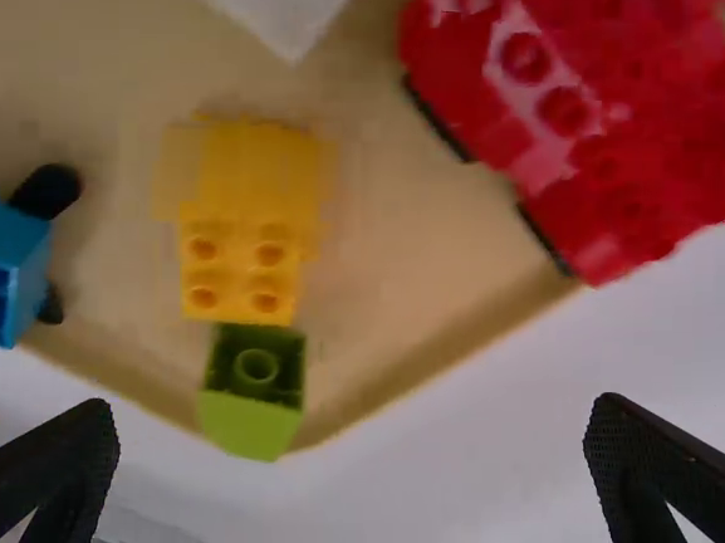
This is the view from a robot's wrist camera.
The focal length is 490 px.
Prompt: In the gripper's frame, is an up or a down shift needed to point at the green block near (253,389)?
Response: For pointing at the green block near (253,389), the required vertical shift in the gripper frame is down.

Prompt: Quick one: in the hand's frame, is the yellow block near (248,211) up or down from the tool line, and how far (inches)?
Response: For the arm to point straight at the yellow block near (248,211), its up/down shift in the gripper's frame is 1.0 inches up.

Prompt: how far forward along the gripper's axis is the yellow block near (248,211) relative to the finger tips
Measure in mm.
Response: For the fingertips to be even with the yellow block near (248,211), the arm must advance 44 millimetres.

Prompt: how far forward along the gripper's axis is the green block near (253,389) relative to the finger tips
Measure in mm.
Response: For the fingertips to be even with the green block near (253,389), the arm must advance 47 millimetres.

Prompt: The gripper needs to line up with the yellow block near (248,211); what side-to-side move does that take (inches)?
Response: The TCP must translate sideways to align with the yellow block near (248,211), by 1.0 inches to the left.

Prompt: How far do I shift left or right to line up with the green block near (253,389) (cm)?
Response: In the left-right direction, the green block near (253,389) is displaced from the claw by 3.1 centimetres to the left.

